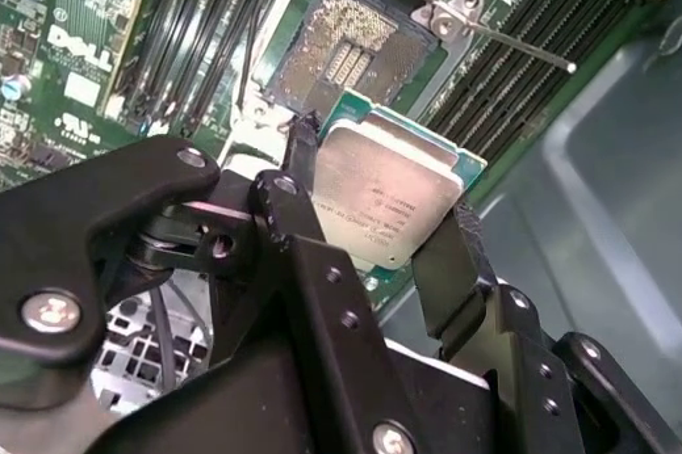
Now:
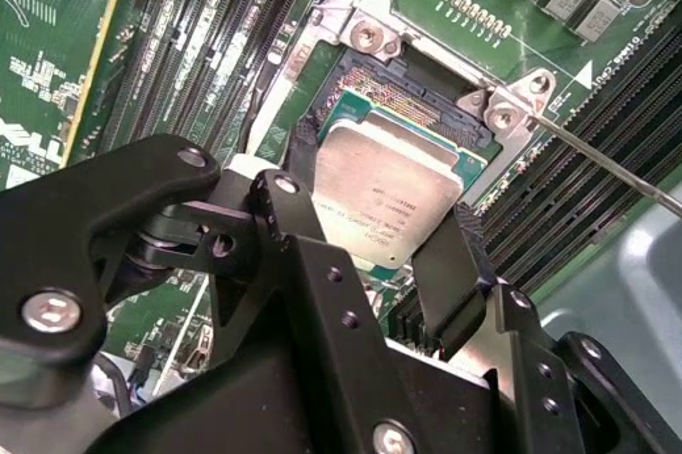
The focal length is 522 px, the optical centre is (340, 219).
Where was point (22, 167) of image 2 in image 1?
[79, 74]
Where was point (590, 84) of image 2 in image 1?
[510, 1]
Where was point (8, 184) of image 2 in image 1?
[67, 89]
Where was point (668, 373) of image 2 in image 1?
[570, 215]
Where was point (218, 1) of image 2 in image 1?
out of view
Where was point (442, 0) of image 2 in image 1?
out of view
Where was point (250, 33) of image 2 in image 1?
out of view
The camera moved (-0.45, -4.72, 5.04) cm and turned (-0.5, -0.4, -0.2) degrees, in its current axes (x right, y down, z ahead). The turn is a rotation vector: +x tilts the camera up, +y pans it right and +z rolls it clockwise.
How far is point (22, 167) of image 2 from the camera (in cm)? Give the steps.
Match in image 1: (79, 74)
Lens distortion: small
Without the rotation = (79, 74) rotated by (0.5, 0.4, 0.2) degrees = (83, 69)
Disparity in y = 69 - 167 = -98 px
Pixels from centre = 69 - 219 = -150 px
Depth = (focal length × move down - pixels from centre × move ahead) / disparity = (522 × (-4.72) - (-150) × 5.04) / (-98) = (-2463.84 - (-756)) / (-98) = -1707.84 / (-98) = 17.4 cm
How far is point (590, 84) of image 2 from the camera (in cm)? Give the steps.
Match in image 1: (510, 1)
Lens distortion: small
Without the rotation = (510, 1) rotated by (0.5, 0.4, 0.2) degrees = (515, -4)
Disparity in y = -4 - 84 = -88 px
Pixels from centre = -4 - 219 = -223 px
Depth = (focal length × move down - pixels from centre × move ahead) / disparity = (522 × (-4.72) - (-223) × 5.04) / (-88) = (-2463.84 - (-1123.92)) / (-88) = -1339.92 / (-88) = 15.2 cm
